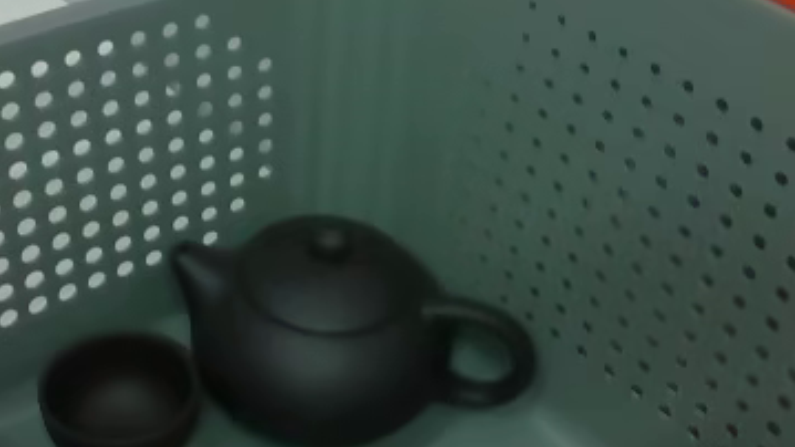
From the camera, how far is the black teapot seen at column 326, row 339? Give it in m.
0.400
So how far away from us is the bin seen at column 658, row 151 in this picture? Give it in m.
0.356
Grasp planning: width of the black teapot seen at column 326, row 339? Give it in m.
0.086
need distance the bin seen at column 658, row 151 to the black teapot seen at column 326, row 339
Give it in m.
0.113
